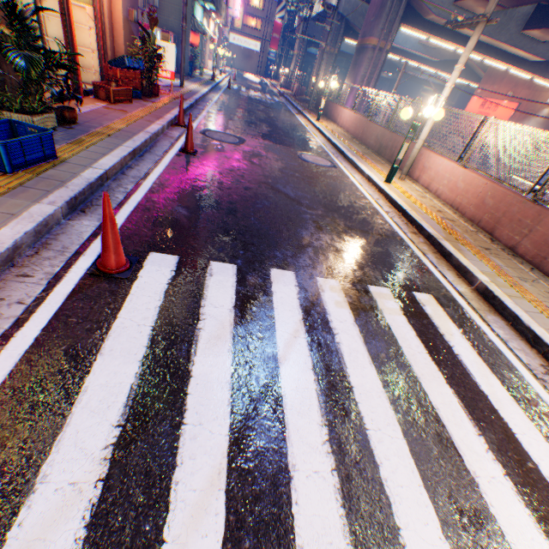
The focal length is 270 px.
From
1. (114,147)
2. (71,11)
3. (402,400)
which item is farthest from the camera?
(71,11)

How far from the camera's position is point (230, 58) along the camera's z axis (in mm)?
55719

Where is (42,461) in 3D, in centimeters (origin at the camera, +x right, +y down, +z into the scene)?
(-136, 110, 161)

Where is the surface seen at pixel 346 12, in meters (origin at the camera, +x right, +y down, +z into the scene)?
(7.19, -26.30, 27.55)

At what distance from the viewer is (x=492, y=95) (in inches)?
1120

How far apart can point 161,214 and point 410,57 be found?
1580 inches

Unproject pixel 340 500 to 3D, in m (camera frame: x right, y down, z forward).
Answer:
(0.44, 1.50, 1.82)

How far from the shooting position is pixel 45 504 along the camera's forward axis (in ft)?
4.84

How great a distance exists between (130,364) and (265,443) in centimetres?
121

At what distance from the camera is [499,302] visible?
4223 mm

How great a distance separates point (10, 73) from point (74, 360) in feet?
19.9

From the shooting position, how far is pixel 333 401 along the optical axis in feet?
7.84

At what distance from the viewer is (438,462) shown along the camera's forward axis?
219 centimetres

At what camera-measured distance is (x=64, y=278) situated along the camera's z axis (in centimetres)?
273

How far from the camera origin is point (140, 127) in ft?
22.1

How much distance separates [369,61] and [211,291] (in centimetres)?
2341

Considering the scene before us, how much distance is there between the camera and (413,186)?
29.8 ft

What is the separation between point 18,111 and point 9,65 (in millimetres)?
1029

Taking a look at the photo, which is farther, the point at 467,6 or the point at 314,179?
the point at 467,6

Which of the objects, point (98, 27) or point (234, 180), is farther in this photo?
point (98, 27)

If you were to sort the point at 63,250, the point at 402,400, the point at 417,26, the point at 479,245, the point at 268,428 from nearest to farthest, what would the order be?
the point at 268,428
the point at 402,400
the point at 63,250
the point at 479,245
the point at 417,26

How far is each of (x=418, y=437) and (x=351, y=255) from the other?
2.86 metres

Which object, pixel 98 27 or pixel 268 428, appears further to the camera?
pixel 98 27
